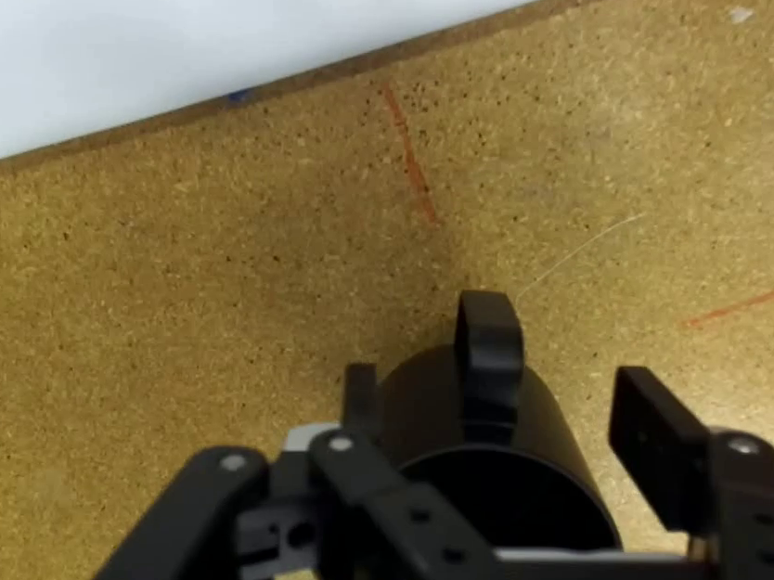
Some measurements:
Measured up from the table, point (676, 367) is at 0.000 meters.
